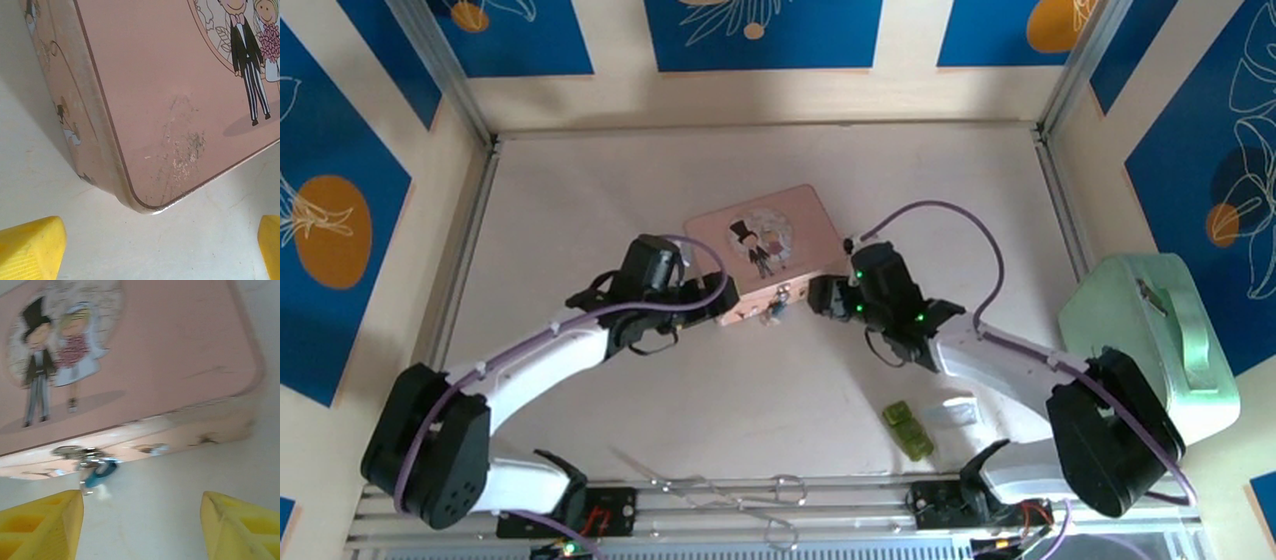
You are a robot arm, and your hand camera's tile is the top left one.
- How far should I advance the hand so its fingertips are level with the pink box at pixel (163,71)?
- Around 42 mm
